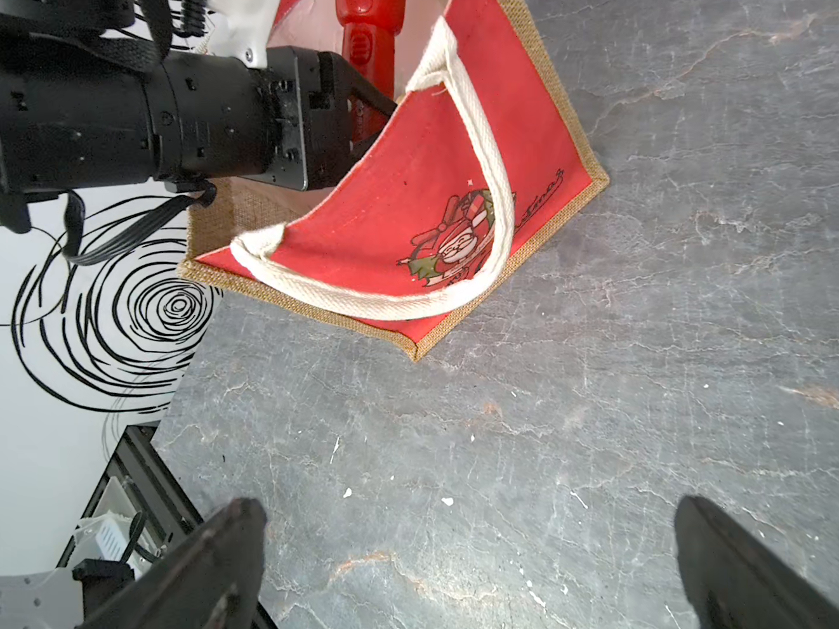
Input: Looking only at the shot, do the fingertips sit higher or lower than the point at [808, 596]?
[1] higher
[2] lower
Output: 1
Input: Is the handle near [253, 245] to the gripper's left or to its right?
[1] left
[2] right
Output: 1
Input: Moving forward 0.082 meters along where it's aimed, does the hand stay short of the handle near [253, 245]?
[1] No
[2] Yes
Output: 2
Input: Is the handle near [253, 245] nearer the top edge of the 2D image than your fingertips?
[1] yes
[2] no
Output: 1
